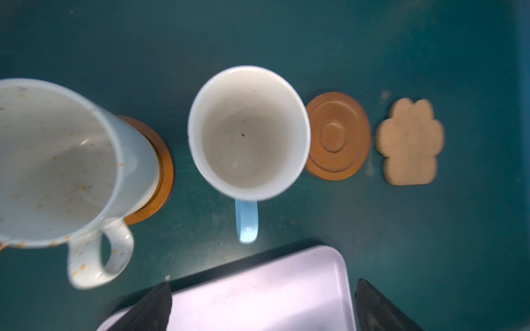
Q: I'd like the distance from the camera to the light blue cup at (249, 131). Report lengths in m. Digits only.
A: 0.220
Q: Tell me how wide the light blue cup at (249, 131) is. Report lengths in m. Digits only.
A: 0.079
